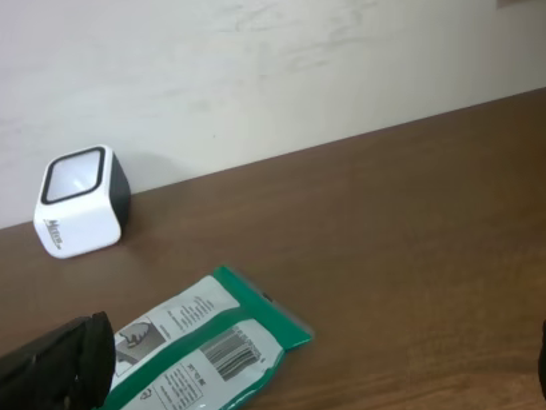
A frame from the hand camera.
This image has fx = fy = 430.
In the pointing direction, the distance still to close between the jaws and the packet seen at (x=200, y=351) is 16 cm.
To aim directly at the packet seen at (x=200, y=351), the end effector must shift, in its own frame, down.
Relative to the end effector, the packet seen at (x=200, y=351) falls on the left.
